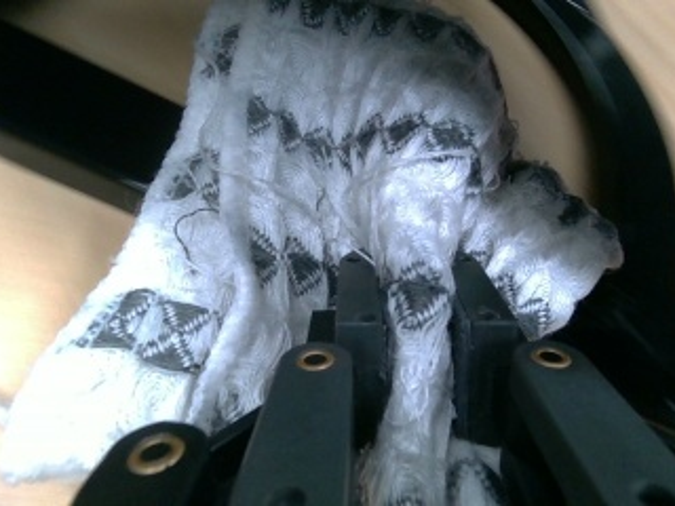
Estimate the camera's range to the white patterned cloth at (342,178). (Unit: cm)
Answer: roughly 10.3 cm
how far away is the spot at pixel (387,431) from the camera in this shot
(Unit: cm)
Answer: roughly 7.6 cm
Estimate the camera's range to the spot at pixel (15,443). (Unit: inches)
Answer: roughly 2.9 in
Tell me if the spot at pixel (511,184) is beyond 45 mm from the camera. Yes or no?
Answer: yes
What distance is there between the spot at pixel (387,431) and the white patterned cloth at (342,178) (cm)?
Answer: roughly 5.4 cm
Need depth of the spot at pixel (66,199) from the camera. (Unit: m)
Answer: roughly 0.110 m
